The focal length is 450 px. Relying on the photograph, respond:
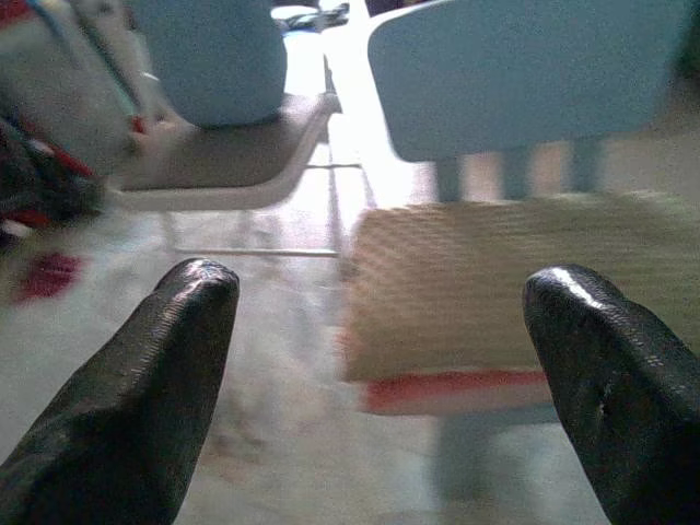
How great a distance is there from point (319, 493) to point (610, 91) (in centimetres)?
76.4

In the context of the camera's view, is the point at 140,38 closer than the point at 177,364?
No

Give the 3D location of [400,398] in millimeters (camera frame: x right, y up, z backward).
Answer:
(52, -154, -506)

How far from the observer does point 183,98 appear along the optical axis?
2.907 feet

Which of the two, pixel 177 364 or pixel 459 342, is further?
pixel 459 342

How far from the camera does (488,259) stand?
20.94 inches

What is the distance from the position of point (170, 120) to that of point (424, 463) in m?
0.863

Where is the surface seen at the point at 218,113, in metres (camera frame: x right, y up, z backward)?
(-0.273, 0.297, -0.888)

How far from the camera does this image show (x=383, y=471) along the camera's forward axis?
79.1 cm

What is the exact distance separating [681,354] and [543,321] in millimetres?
31

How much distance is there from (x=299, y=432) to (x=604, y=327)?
0.861 m

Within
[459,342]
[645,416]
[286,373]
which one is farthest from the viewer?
[286,373]

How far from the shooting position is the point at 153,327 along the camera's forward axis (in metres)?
0.071

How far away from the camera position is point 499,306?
1.592 ft

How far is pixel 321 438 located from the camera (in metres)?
0.845

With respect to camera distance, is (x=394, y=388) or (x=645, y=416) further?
(x=394, y=388)

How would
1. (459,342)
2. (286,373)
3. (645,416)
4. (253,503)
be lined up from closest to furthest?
(645,416) < (459,342) < (253,503) < (286,373)

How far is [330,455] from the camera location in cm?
82.2

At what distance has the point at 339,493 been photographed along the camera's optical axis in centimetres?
78.0

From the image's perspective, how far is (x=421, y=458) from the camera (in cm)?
79.7

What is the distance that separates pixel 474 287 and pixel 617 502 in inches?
17.62

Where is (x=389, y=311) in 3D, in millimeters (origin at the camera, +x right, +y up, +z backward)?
(39, -56, -509)

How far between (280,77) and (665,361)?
88.5 cm
